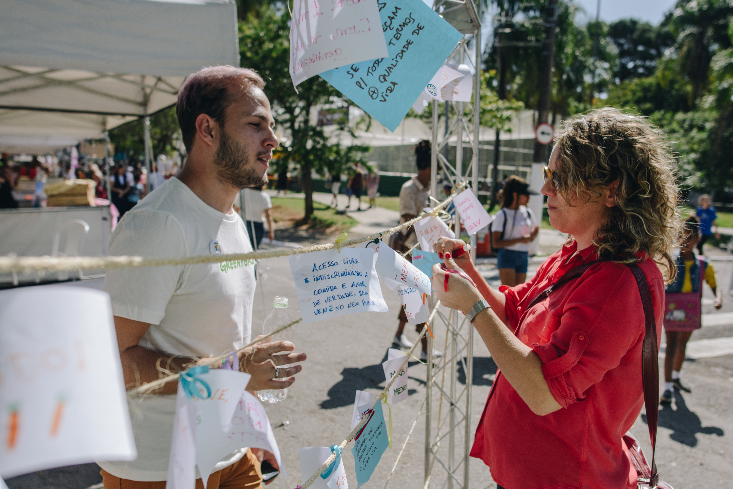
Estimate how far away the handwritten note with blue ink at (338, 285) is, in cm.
119.3
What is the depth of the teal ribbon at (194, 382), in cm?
81.7
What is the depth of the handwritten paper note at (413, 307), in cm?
167.5
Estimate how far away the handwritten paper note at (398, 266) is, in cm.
145.4
